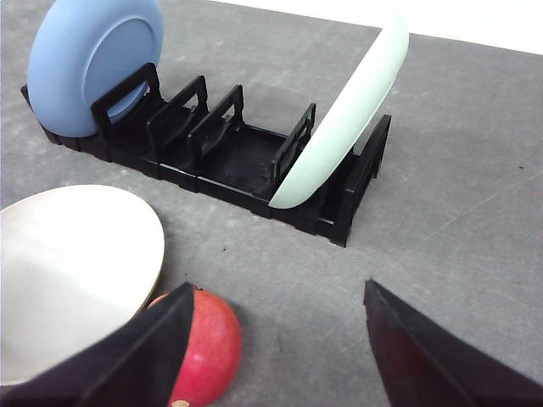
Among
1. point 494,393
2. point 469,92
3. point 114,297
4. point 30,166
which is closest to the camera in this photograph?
point 494,393

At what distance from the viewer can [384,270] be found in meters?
0.357

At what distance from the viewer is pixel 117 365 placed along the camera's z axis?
0.251 feet

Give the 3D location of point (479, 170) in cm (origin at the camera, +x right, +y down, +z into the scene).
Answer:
(22.8, -3.6, 43.8)

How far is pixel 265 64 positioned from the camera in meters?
0.605

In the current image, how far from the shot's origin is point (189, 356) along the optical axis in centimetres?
24.4

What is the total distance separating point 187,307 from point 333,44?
2.008 ft

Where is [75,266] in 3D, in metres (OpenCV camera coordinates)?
(-0.195, 0.061, 0.368)

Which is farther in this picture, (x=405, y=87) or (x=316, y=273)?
(x=405, y=87)

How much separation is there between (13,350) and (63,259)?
0.294 ft

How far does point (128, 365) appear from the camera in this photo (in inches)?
3.12

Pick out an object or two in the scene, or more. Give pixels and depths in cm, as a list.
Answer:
- black dish rack (230, 162): 45.0 cm
- white plate (77, 271): 36.5 cm
- pomegranate (208, 348): 25.1 cm
- blue plate (89, 59): 36.7 cm

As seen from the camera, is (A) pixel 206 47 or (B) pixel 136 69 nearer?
(B) pixel 136 69

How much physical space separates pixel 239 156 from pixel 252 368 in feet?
0.795

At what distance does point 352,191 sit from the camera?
32.0 cm

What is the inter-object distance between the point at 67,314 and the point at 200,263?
0.120 m

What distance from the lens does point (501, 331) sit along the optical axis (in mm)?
316

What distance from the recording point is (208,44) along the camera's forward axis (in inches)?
25.57
